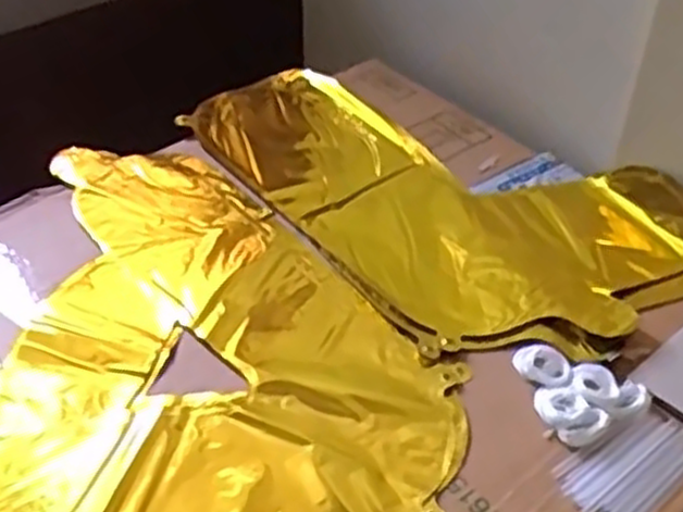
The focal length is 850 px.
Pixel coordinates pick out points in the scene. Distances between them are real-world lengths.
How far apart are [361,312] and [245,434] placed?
0.417 feet

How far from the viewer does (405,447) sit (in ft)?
1.649

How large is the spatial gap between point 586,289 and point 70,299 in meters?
0.357

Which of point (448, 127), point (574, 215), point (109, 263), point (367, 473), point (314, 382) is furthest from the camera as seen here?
point (448, 127)

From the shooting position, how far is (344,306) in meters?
0.588

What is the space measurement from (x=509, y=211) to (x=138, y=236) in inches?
11.36

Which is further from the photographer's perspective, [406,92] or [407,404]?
[406,92]

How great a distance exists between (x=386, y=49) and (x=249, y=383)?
0.744 m

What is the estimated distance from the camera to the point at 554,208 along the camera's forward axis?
0.678 meters

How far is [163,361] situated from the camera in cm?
54.6

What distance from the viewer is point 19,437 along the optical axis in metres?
0.508

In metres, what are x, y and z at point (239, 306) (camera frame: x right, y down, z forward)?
(-0.070, 0.034, 0.580)

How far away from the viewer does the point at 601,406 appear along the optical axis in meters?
0.519

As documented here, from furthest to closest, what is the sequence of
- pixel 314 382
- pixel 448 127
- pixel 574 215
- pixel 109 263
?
pixel 448 127
pixel 574 215
pixel 109 263
pixel 314 382

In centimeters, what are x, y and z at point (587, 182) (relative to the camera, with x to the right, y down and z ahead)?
(20.1, -6.1, 70.4)

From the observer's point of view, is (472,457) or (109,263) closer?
(472,457)

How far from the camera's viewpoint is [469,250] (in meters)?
0.627

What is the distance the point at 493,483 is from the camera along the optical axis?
490 mm

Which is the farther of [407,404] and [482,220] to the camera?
[482,220]

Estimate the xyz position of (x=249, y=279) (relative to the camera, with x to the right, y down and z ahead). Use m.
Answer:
(-0.065, 0.017, 0.598)

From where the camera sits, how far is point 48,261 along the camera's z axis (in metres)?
0.629

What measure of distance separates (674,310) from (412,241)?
18.6cm

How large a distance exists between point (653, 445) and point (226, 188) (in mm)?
363
